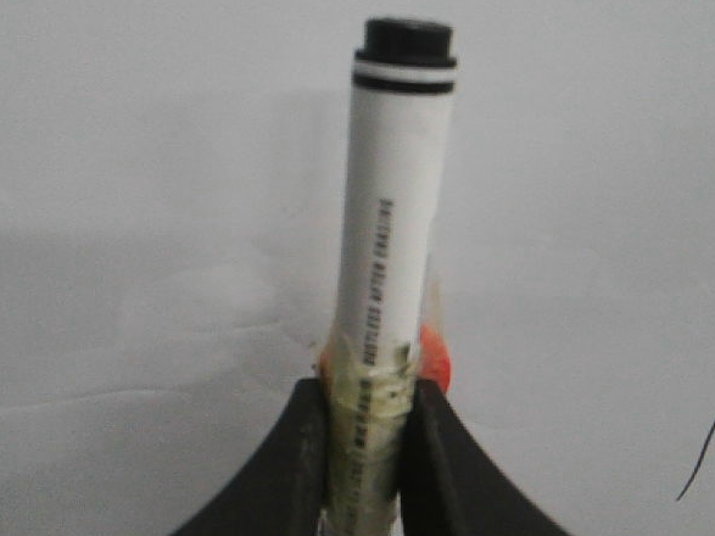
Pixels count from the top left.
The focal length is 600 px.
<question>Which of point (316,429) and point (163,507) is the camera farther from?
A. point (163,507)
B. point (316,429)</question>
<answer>A.</answer>
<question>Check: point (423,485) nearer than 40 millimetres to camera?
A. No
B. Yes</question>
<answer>A.</answer>
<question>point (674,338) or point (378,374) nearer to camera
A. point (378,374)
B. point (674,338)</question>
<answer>A.</answer>
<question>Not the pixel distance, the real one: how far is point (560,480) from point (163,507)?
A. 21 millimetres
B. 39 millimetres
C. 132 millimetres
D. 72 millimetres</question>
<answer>C.</answer>
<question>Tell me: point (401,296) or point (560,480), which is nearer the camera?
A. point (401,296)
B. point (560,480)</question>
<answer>A.</answer>
